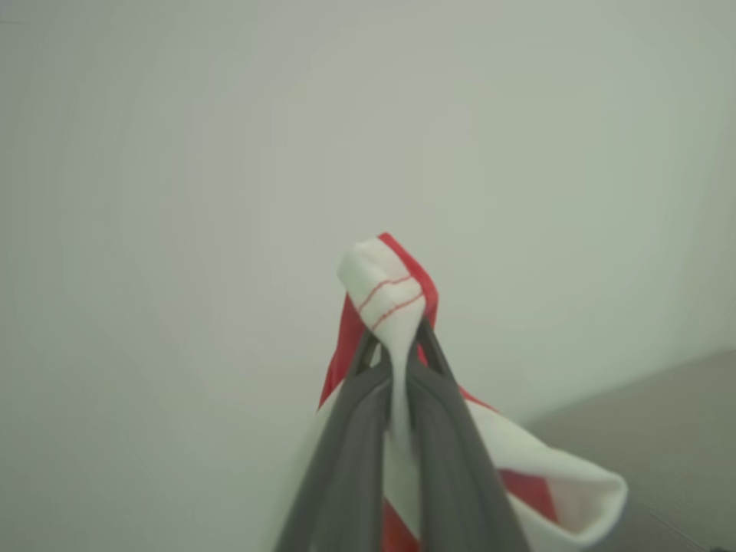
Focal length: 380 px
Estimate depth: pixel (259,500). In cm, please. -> 52.1 centimeters
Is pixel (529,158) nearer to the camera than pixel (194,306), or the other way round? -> pixel (194,306)
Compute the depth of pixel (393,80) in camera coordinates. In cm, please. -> 46.2 centimeters
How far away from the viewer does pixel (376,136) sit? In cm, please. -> 47.1 centimeters
